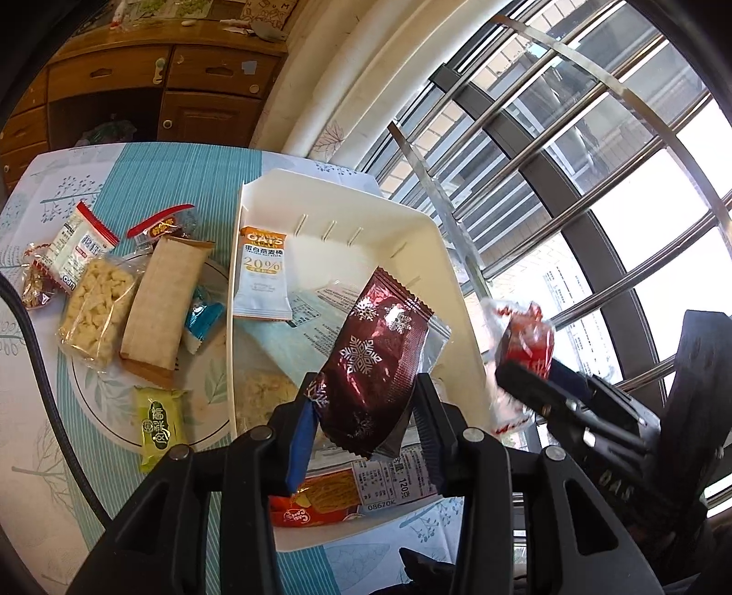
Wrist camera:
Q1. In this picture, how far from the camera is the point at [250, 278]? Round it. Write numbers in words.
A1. twenty-four centimetres

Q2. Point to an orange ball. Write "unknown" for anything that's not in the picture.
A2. unknown

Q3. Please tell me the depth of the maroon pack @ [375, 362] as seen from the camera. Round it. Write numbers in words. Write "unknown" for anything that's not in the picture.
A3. eleven centimetres

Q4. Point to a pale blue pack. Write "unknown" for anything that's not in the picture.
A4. [302, 339]

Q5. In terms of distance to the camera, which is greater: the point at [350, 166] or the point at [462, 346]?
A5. the point at [350, 166]

